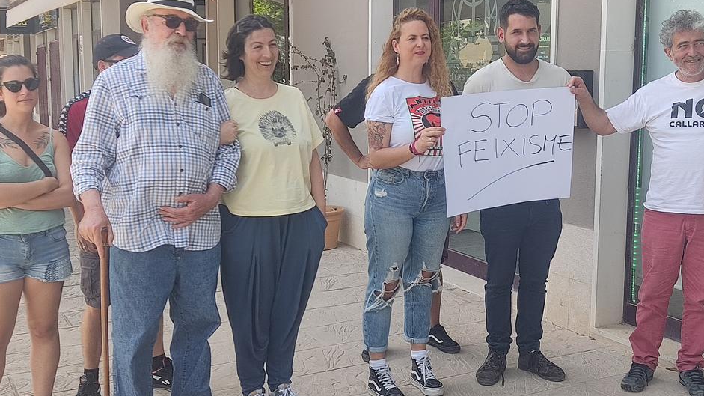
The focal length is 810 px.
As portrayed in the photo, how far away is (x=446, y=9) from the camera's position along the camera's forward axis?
657 centimetres

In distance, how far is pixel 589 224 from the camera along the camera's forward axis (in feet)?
15.8

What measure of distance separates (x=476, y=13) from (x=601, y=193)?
82.7 inches

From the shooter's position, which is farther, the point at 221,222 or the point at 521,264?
the point at 521,264

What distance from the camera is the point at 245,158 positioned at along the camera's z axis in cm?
343

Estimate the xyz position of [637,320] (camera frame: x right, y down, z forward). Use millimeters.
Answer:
(1467, 626, 4139)

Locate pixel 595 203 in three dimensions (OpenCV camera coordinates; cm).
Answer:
(143, 3, 475)

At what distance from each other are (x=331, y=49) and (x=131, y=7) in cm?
458

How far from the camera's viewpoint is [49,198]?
343 cm

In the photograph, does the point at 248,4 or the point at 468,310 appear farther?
the point at 248,4

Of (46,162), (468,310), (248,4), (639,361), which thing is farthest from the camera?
(248,4)

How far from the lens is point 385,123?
145 inches

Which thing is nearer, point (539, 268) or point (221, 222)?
point (221, 222)

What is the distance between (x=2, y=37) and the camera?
33731 millimetres

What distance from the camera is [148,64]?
3.21 meters

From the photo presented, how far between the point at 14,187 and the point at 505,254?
7.64ft

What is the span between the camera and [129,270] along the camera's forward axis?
322cm

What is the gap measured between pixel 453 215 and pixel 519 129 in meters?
0.55

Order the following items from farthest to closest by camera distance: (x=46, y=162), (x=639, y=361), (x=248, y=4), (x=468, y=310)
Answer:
(x=248, y=4), (x=468, y=310), (x=639, y=361), (x=46, y=162)

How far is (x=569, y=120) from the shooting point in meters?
4.00

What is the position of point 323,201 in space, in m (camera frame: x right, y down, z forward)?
(-0.13, 0.02, 3.79)

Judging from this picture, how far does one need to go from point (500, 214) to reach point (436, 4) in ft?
10.1

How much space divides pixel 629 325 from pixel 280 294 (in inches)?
93.8
